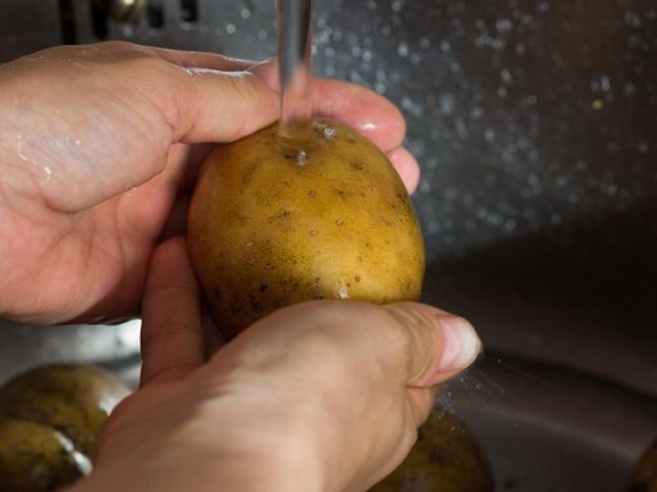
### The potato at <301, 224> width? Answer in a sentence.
The estimated width of the potato at <301, 224> is 6.6 centimeters.

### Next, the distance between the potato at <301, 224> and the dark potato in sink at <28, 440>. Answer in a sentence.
A string stretched from the potato at <301, 224> to the dark potato in sink at <28, 440> would measure 17.1 centimeters.

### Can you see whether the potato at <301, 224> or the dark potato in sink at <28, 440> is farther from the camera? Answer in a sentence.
Of the two, the potato at <301, 224> and the dark potato in sink at <28, 440>, the farther is the dark potato in sink.

